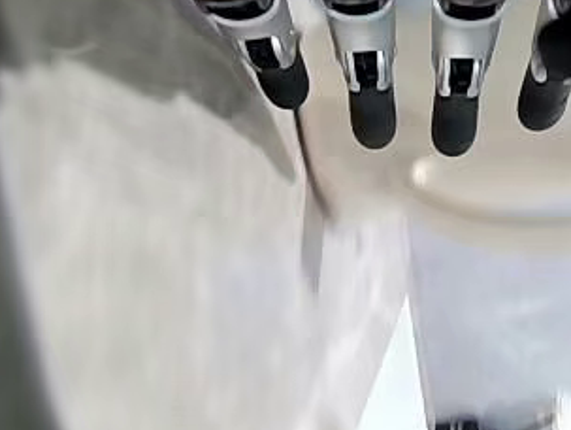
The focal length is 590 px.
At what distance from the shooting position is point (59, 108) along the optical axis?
10.0cm

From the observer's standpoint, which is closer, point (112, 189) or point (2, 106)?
point (2, 106)

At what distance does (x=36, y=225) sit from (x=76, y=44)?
0.03 meters

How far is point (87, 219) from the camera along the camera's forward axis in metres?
0.10

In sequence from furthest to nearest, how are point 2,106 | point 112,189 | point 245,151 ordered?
point 245,151
point 112,189
point 2,106

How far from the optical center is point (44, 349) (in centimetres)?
9.3

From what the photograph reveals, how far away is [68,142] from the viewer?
10.2cm

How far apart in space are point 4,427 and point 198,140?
70mm

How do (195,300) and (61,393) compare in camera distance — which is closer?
(61,393)

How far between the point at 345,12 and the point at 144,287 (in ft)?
0.23

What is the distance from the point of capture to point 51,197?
0.321ft

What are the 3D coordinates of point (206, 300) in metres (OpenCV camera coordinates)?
(-0.017, 0.019, 0.136)

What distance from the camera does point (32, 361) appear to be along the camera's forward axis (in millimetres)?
90

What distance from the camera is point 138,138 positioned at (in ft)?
0.39

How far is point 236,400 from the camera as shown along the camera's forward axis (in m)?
0.14

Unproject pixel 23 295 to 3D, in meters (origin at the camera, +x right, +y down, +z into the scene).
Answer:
(-0.034, 0.011, 0.090)

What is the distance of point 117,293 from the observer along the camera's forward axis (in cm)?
11.0

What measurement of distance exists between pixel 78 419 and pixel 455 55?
0.10 meters

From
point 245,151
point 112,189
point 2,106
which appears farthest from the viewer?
point 245,151

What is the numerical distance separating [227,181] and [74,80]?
0.05 metres

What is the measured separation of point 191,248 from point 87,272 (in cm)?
3.1

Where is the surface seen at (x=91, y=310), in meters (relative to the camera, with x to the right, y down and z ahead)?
(-0.030, 0.015, 0.103)

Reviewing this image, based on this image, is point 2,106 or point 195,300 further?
point 195,300
